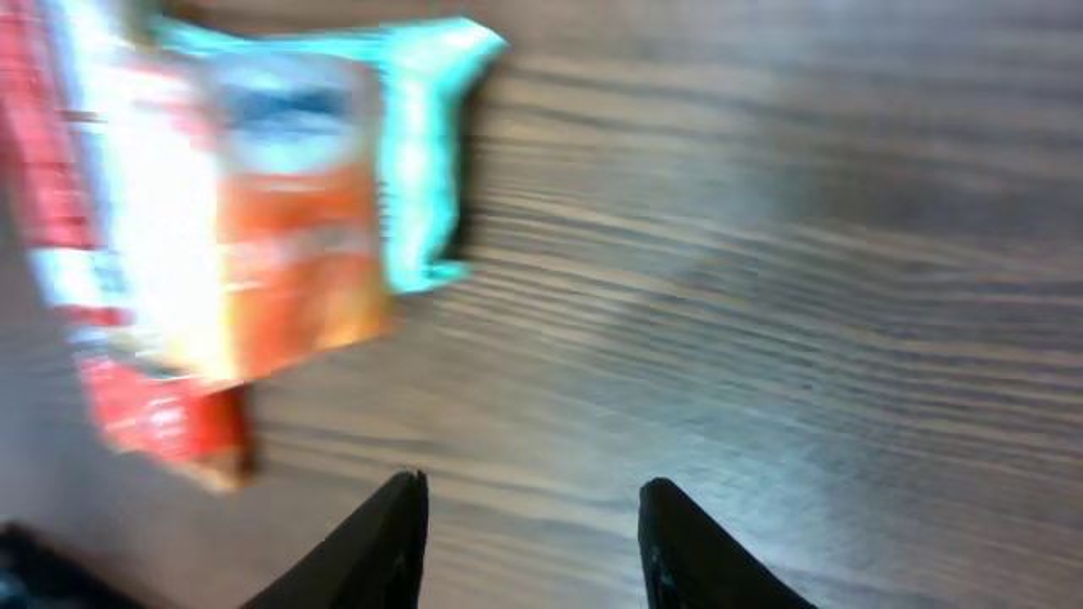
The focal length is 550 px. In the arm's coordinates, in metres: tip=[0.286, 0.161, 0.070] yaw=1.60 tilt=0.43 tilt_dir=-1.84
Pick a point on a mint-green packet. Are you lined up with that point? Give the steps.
Mint-green packet: at (430, 56)
Spot straight below the gripper: (643, 348)
Gap right in the image ≈ -0.056 m
Gap up in the image ≈ 0.080 m
Image right, in the arm's axes = (cos(yaw), sin(yaw)) = (cos(1.60), sin(1.60)) = (-0.029, 1.000)
Image up, in the arm's axes = (-sin(yaw), cos(yaw)) = (-1.000, -0.029)
Move = gap right · image right + gap up · image up = -0.056 · (-0.029, 1.000) + 0.080 · (-1.000, -0.029) = (-0.078, -0.058) m
Target = tip + move = (0.286, 0.161) + (-0.078, -0.058) = (0.208, 0.103) m
Distance to move = √((-0.078)² + (-0.058)²) = 0.097 m
Lined up (within 0.02 m)? 0.097 ≥ 0.02, so no
